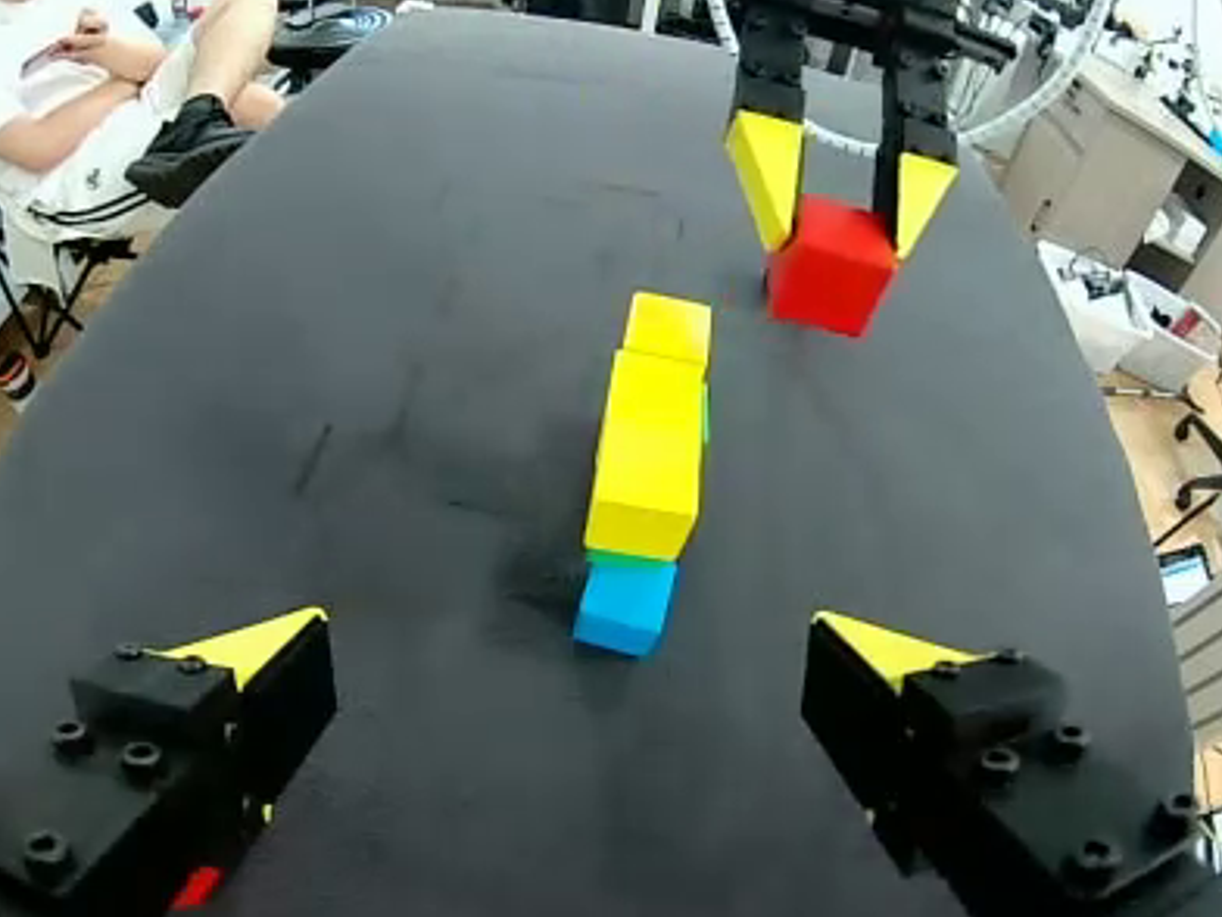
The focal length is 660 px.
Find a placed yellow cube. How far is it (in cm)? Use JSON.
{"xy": [665, 322], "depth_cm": 24.1}
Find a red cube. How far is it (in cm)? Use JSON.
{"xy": [830, 272], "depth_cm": 18.1}
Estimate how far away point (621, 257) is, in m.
0.404
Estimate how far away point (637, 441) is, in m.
0.203
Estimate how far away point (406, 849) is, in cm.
18.4
